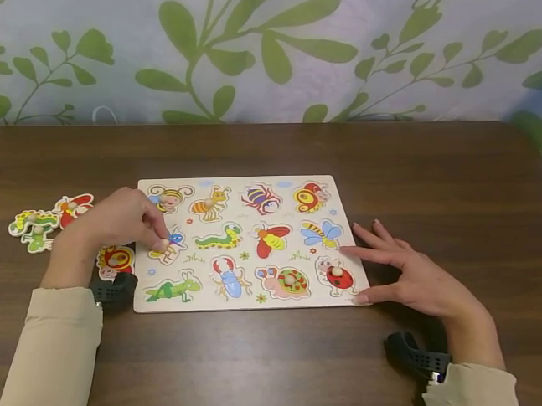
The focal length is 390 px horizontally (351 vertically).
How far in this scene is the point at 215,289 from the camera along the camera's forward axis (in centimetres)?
49.2

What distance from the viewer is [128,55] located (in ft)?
1.777

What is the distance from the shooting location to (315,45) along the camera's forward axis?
566 mm

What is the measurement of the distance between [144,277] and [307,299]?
208 millimetres

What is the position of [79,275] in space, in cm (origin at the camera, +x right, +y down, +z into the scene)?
(-20.0, 8.5, 38.1)

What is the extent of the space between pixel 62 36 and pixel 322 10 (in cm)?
34.7

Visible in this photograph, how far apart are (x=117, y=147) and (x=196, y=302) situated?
30.9 centimetres

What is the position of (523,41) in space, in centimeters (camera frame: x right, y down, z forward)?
(34.1, -24.8, 64.1)

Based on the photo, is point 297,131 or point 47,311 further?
point 297,131

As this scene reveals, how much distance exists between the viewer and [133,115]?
2.145ft

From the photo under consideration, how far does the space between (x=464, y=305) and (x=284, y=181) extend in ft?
0.928

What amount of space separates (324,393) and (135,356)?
0.707 feet

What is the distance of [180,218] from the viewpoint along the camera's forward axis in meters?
0.543

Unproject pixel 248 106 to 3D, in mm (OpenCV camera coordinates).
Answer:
(-40, -179, 666)

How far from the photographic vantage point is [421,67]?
0.679 metres

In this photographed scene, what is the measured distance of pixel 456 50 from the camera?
65.3 cm

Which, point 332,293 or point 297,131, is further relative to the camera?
point 297,131

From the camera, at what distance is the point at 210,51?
55.2 cm

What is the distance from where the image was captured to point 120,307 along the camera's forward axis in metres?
0.452

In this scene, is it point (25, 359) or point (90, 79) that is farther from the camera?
point (90, 79)

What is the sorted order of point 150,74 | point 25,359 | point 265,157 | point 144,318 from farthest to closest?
point 265,157, point 150,74, point 144,318, point 25,359

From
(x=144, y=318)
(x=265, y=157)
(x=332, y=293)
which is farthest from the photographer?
(x=265, y=157)

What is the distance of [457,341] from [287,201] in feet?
0.891
